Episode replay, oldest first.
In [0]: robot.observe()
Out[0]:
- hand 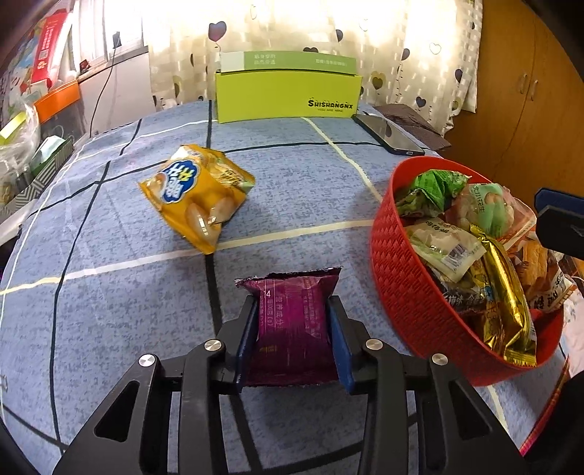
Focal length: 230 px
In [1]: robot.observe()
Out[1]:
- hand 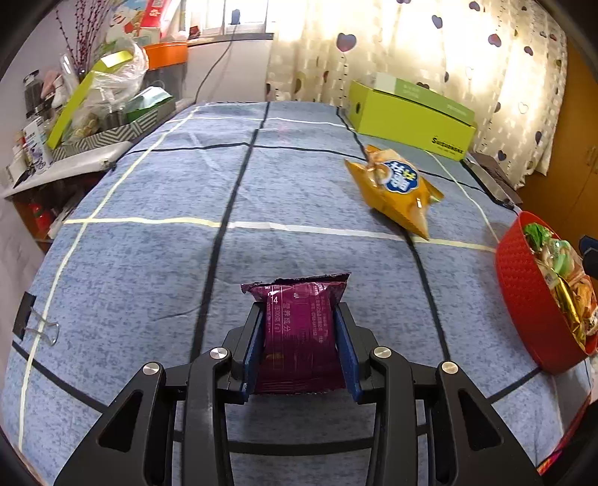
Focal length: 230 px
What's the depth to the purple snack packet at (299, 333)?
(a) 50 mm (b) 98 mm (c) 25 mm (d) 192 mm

b

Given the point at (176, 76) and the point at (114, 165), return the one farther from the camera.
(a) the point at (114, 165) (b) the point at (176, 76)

b

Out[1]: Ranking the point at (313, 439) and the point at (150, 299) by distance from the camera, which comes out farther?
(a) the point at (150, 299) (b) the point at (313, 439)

a

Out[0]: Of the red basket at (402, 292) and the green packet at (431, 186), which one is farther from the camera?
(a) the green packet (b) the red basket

a

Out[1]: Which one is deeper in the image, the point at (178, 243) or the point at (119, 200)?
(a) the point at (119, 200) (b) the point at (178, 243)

a

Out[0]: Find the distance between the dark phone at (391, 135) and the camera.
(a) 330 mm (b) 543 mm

a

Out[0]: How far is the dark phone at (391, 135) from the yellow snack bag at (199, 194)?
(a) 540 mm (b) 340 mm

b

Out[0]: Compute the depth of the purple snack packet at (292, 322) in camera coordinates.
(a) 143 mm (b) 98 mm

b

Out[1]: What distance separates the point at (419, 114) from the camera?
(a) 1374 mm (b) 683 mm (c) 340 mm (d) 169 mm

c

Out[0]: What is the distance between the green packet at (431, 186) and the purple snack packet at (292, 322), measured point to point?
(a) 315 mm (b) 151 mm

b

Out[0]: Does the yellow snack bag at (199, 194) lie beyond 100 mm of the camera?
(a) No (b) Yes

b

